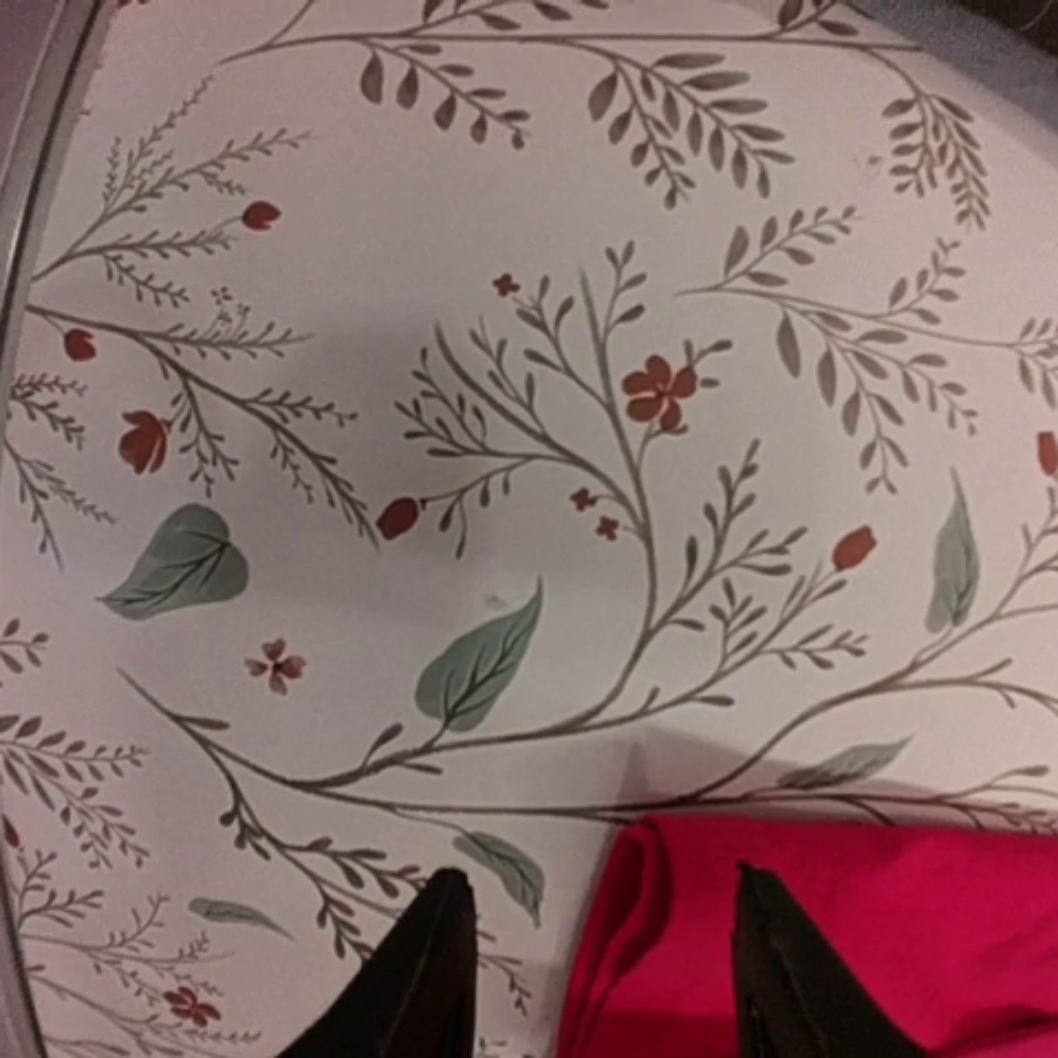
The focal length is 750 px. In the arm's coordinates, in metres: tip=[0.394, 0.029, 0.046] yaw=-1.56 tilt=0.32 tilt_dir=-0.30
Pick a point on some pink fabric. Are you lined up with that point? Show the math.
Pink fabric: pixel (1001, 946)
Spot straight below the gripper: (580, 756)
Offset right in the picture ≈ 0.104 m
Offset up in the picture ≈ -0.064 m
Picture right, in the arm's axes = (cos(yaw), sin(yaw)) = (cos(-1.56), sin(-1.56)) = (0.011, -1.000)
Picture up, in the arm's axes = (-sin(yaw), cos(yaw)) = (1.000, 0.011)
Move = offset right × picture right + offset up × picture up = 0.104 × (0.011, -1.000) + (-0.064) × (1.000, 0.011) = (-0.063, -0.105) m
New position = tip + move = (0.394, 0.029) + (-0.063, -0.105) = (0.331, -0.076) m
Length of the move = √((-0.063)² + (-0.105)²) = 0.122 m
Lined up (within 0.02 m)? 0.122 ≥ 0.02, so no
